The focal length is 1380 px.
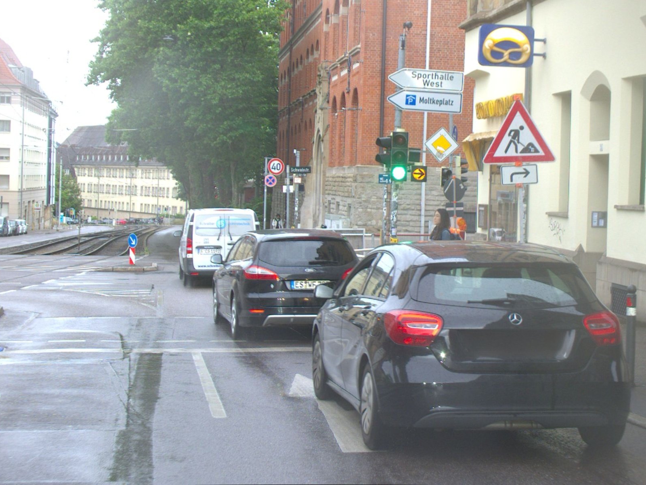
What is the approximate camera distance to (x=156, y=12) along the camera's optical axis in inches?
2934

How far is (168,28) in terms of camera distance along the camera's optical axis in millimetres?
72629

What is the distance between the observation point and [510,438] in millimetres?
8807

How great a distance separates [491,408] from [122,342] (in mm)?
9945

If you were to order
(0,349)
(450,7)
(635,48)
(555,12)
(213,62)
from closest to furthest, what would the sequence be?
(0,349) → (635,48) → (555,12) → (450,7) → (213,62)

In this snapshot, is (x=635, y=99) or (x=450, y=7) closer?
(x=635, y=99)

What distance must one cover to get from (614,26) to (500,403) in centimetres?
1223

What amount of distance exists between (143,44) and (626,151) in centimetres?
5726

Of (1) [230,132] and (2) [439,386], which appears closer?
(2) [439,386]

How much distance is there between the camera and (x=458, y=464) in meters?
8.93

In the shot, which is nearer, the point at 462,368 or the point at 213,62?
the point at 462,368

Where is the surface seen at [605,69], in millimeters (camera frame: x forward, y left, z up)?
(20238, -4112, 2505)

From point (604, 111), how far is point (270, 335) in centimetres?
647

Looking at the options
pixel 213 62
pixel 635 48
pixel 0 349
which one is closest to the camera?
pixel 0 349

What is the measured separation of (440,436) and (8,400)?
4.84m

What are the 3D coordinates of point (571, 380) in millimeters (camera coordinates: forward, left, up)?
(8679, -1553, -858)

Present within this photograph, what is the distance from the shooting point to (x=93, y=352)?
16618 millimetres

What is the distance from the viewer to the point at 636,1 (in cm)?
1880

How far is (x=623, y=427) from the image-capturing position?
8.77 meters

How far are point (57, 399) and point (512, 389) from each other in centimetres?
488

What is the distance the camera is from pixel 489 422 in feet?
28.2

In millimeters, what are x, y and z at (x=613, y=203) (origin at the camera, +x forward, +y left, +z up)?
(20705, -4331, 585)

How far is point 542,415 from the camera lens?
8.68 metres
